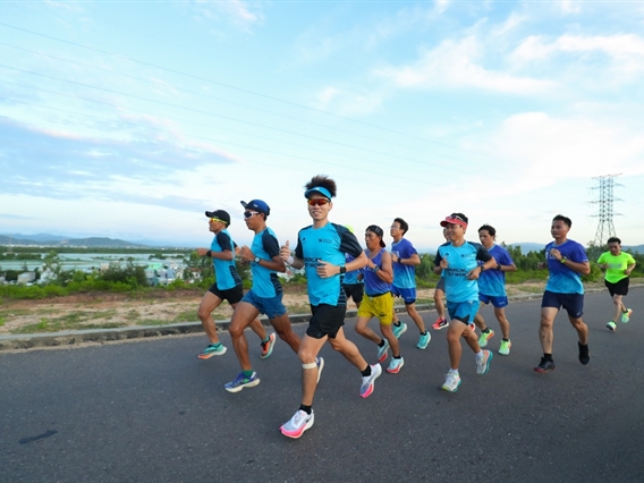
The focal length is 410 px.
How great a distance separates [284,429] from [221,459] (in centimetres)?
57

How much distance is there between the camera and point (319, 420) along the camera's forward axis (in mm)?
3749

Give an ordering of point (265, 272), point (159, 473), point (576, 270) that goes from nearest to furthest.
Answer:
point (159, 473) < point (265, 272) < point (576, 270)

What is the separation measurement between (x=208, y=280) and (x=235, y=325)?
24.3 feet

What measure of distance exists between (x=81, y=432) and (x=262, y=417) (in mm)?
1491

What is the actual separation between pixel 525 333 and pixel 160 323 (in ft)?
22.2

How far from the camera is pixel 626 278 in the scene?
920cm

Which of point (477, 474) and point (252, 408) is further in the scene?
point (252, 408)

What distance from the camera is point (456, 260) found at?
16.5 feet

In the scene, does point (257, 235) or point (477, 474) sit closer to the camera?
point (477, 474)

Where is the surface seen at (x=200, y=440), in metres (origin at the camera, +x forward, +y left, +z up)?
(3.29, 0.98, -1.61)

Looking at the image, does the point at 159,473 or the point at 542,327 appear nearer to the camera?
the point at 159,473

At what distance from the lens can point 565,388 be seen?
4.91m

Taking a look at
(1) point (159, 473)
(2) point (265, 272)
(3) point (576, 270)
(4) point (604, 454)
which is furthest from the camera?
(3) point (576, 270)

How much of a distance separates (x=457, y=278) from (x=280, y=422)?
268 cm

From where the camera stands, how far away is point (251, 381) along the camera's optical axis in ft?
14.7

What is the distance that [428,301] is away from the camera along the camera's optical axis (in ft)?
36.4

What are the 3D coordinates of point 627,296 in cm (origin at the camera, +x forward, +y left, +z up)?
(1492, -1117, -202)

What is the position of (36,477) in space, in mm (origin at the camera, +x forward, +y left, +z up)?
(2743, 1917, -1592)

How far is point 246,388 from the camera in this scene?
4.46 m

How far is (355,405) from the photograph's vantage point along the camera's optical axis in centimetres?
411

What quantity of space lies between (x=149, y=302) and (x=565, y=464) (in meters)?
8.29

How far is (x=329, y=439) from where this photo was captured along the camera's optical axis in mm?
3386
